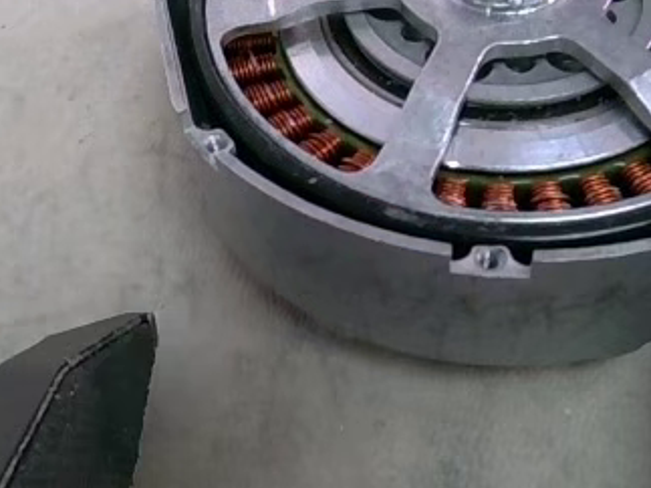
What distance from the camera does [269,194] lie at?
0.075 m

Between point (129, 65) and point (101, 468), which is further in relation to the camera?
point (129, 65)

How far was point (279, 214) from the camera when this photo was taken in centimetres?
7.6

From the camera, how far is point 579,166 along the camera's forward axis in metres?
0.082

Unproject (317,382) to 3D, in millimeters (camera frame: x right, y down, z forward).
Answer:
(-1, 16, 90)

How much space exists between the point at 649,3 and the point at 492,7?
1.9 cm

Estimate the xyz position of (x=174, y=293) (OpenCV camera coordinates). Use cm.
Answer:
(-1.9, 0.6, 9.9)

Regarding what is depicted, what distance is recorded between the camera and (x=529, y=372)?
8.9 centimetres

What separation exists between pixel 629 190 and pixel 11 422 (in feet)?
0.209

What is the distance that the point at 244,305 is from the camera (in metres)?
0.097

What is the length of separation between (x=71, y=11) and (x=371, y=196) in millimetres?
79

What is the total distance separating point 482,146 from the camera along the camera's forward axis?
83mm

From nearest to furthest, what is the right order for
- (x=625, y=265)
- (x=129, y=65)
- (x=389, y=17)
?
(x=625, y=265), (x=389, y=17), (x=129, y=65)

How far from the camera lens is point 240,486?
3.25 inches

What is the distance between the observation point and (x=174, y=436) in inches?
3.38

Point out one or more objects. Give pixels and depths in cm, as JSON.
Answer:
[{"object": "shiny silver spoked rotor", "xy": [508, 3], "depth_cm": 8.7}]

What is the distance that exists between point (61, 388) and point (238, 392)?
0.82 inches
